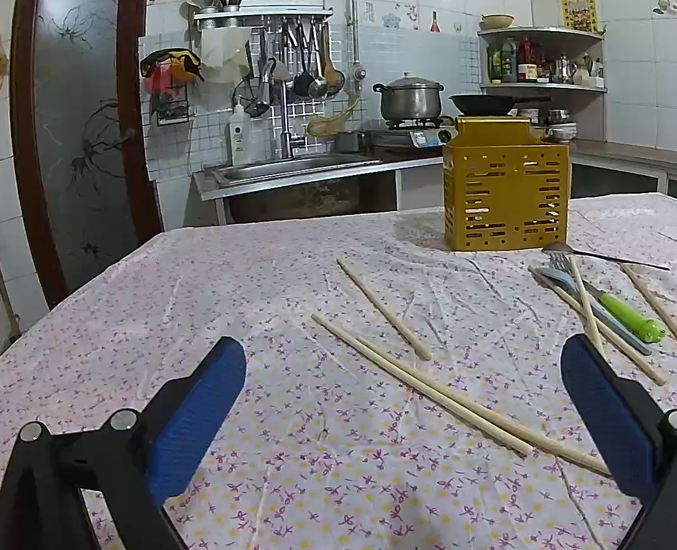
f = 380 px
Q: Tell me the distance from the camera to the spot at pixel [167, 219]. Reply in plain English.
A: Depth: 1538 millimeters.
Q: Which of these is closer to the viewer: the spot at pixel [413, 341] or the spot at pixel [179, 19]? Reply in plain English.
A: The spot at pixel [413, 341].
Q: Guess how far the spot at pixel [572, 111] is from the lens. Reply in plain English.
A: Around 1890 millimeters.
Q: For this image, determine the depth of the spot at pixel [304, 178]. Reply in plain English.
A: It's about 1088 millimeters away.
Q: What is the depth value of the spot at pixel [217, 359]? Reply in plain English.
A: Close to 100 millimeters.
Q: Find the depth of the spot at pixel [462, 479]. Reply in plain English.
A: Depth: 171 millimeters.
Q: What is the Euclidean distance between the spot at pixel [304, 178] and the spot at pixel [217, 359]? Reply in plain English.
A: It comes to 1034 millimeters.
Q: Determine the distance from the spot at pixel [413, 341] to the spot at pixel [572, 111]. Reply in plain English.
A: Straight line: 2340 millimeters.
